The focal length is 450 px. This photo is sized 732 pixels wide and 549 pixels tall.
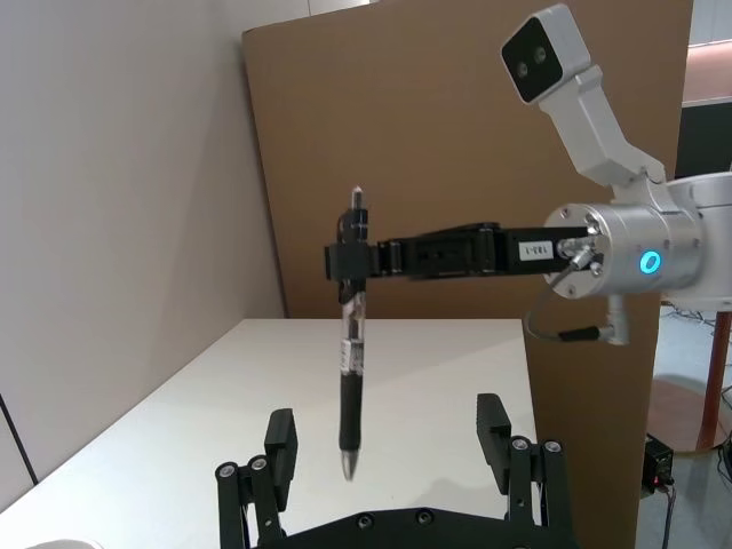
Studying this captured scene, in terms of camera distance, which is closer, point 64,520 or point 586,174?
point 586,174

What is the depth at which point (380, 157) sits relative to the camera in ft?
2.564

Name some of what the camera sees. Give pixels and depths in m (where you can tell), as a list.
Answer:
- pen (351,379)
- brown board (458,137): 0.727 m

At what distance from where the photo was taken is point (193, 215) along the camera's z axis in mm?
720

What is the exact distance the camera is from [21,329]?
18.24 inches

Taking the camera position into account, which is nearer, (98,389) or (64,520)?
(64,520)

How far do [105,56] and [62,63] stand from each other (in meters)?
0.064

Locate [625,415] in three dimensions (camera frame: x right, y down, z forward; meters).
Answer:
(0.445, 0.257, 0.774)

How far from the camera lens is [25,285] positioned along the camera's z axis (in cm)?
46.8

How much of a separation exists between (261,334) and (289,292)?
0.598 ft

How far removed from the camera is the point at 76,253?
1.721 ft

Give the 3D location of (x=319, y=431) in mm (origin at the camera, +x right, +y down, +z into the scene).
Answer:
(-55, 185, 508)

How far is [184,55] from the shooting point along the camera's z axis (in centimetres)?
68.5

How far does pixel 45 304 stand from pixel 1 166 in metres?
0.149

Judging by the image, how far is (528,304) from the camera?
2.537 feet

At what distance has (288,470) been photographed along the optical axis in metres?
0.160

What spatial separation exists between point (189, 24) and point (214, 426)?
0.595 m

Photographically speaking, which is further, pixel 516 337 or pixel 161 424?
pixel 516 337
